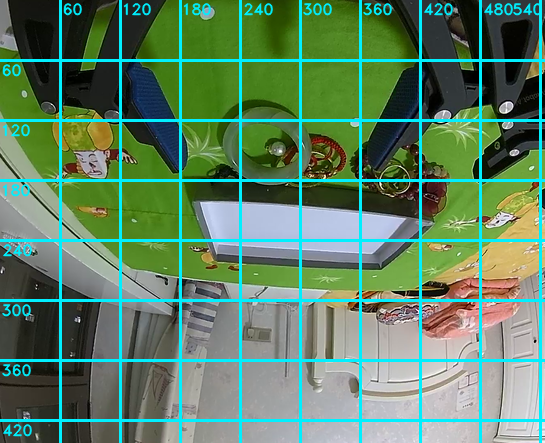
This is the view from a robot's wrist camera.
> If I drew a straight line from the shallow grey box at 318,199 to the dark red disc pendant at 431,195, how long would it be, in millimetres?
About 130 mm
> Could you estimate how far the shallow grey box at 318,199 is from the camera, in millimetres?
About 270 mm
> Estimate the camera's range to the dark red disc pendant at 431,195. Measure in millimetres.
About 242 mm
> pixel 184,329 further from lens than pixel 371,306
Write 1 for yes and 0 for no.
0
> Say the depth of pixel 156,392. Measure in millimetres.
About 765 mm
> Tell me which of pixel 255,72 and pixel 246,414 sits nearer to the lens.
Pixel 255,72
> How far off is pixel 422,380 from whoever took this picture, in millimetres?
About 1263 mm
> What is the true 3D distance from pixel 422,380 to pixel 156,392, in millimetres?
About 1662 mm
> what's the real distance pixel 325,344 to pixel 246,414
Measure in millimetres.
About 666 mm
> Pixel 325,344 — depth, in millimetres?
About 1400 mm
